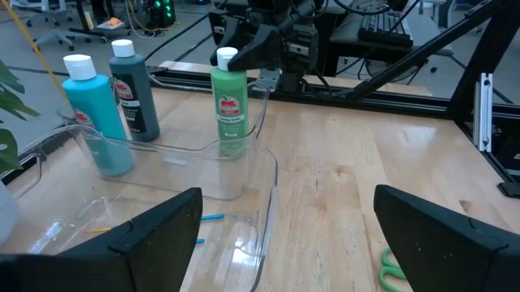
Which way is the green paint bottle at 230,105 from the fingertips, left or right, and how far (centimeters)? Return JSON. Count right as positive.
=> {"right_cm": -5.5}
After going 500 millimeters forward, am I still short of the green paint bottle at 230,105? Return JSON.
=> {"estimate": false}
